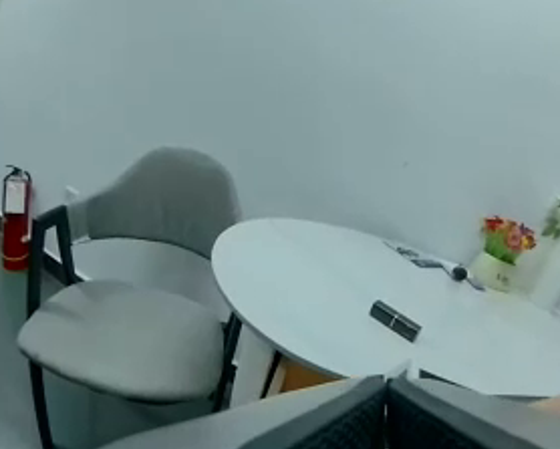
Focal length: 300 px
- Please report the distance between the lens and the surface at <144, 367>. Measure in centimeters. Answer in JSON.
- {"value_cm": 60.9}
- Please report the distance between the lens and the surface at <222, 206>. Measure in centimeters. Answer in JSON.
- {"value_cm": 89.8}
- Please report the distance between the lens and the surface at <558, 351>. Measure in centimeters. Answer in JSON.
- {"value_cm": 39.3}
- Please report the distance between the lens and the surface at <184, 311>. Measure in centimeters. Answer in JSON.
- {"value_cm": 82.8}
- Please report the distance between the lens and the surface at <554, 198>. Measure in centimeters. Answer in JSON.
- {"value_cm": 63.5}
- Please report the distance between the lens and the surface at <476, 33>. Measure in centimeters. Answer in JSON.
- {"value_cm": 64.7}
